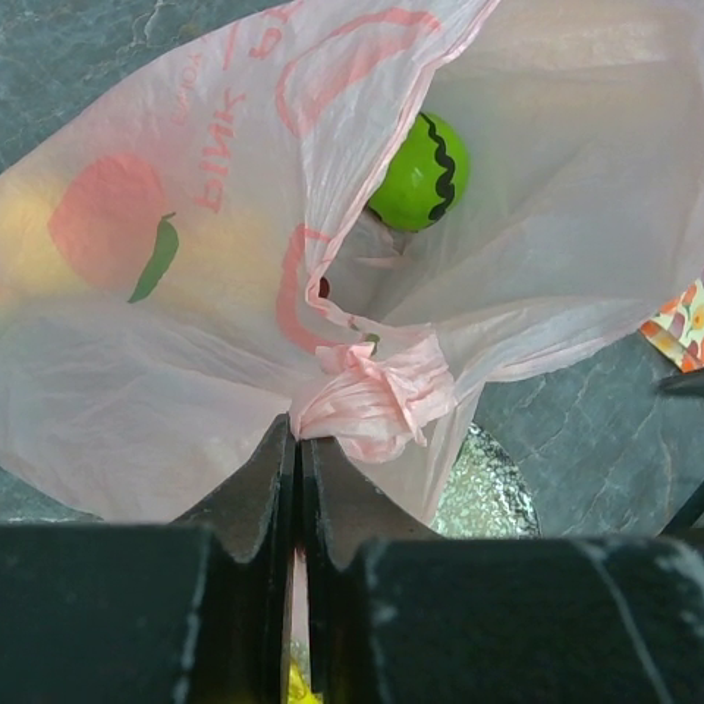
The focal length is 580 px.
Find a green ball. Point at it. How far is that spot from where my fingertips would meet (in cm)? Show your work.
Where the fingertips would meet: pixel (299, 425), depth: about 14.9 cm
Green ball: pixel (430, 169), depth: about 38.6 cm
Ahead = object depth - fingertip depth = 38.6 - 14.9 = 23.7 cm
Right of the fingertips: about 8.6 cm
Down from the fingertips: about -14.3 cm
Straight-line distance = sqrt(ahead^2 + right^2 + down^2) = sqrt(23.7^2 + 8.6^2 + (-14.3)^2) = 29.0 cm
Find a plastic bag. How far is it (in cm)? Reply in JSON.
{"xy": [201, 197], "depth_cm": 28.6}
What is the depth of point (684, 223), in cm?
26.3
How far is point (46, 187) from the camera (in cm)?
30.4
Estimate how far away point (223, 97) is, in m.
0.265
